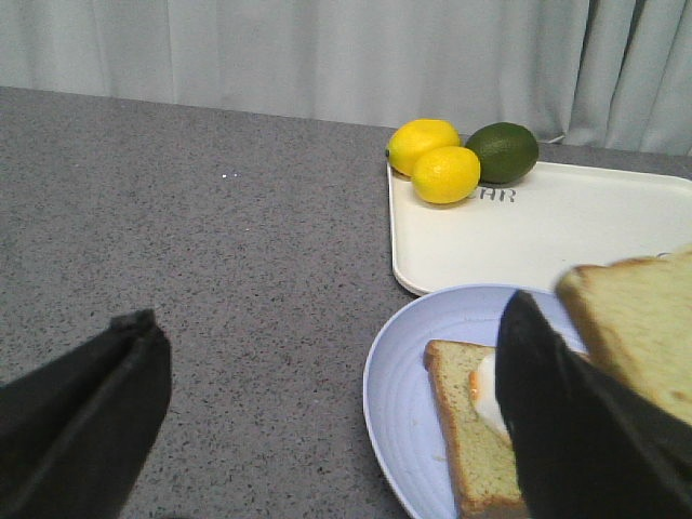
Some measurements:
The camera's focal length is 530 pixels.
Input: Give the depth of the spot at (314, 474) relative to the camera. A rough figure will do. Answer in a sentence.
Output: Seen from the camera, the spot at (314, 474) lies at a depth of 12 in.
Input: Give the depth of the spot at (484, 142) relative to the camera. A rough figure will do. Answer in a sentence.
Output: Seen from the camera, the spot at (484, 142) lies at a depth of 23 in.
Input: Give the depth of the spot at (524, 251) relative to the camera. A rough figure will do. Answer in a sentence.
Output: Seen from the camera, the spot at (524, 251) lies at a depth of 20 in.
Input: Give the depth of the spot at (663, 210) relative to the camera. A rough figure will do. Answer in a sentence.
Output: Seen from the camera, the spot at (663, 210) lies at a depth of 23 in.
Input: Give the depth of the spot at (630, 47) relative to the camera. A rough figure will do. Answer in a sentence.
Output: Seen from the camera, the spot at (630, 47) lies at a depth of 26 in.
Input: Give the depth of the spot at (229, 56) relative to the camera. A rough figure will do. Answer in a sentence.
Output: Seen from the camera, the spot at (229, 56) lies at a depth of 27 in.
